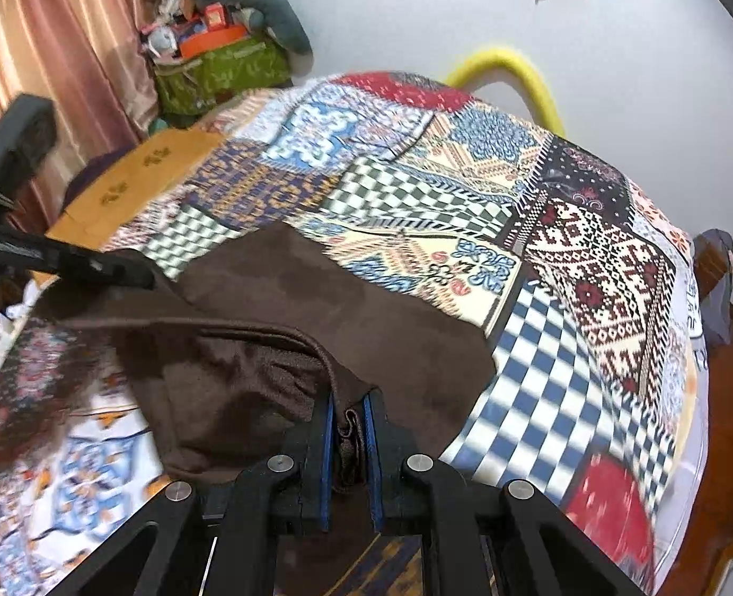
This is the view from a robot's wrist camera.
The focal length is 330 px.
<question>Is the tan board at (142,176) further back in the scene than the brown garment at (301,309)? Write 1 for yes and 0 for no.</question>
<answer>1</answer>
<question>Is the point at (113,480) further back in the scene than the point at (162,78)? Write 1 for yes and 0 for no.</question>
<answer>0</answer>
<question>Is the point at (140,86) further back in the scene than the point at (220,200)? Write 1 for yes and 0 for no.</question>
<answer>1</answer>
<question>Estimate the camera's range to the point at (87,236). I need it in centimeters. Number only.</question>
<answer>43.7</answer>
